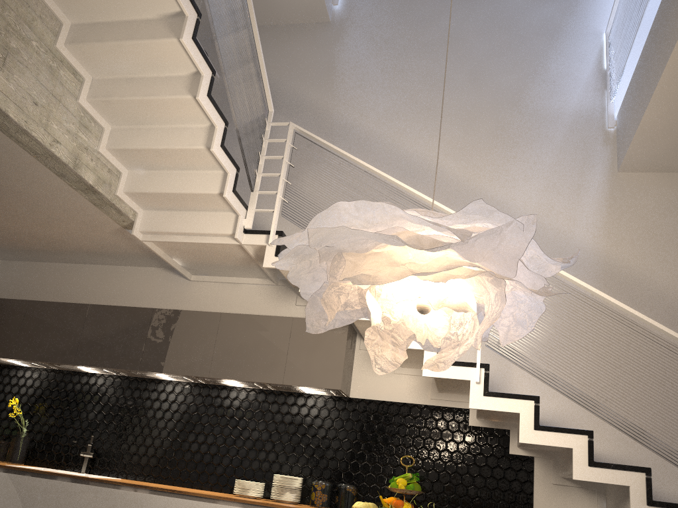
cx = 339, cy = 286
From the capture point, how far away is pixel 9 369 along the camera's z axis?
17.4 feet

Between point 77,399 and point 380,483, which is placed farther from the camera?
point 77,399

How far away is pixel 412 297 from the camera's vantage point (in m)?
1.97

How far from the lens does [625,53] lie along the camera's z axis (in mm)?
4482

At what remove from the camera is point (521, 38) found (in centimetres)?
542

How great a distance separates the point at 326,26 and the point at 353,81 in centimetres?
77

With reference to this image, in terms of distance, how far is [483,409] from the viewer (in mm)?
3510

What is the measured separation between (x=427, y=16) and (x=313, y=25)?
45.4 inches

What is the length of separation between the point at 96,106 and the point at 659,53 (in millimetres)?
3648

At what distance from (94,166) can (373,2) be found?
3511mm

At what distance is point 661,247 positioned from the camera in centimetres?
451

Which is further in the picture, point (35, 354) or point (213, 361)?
point (35, 354)

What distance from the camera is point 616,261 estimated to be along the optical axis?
4.54 metres

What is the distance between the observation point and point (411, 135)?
5.30 m

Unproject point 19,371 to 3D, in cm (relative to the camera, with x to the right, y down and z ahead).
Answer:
(-288, 77, 528)

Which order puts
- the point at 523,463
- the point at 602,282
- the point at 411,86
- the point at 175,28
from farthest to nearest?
the point at 411,86 > the point at 602,282 > the point at 523,463 > the point at 175,28

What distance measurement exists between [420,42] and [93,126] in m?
3.26

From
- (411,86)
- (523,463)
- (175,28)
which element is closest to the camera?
(175,28)

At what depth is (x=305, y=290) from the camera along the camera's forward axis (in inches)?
91.5

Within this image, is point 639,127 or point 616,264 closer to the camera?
point 639,127

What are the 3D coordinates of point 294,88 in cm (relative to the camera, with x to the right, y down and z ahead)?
(-43, -194, 575)

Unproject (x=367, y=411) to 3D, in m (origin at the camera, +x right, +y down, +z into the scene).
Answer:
(0.22, 0.96, 4.52)

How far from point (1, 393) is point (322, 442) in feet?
9.79
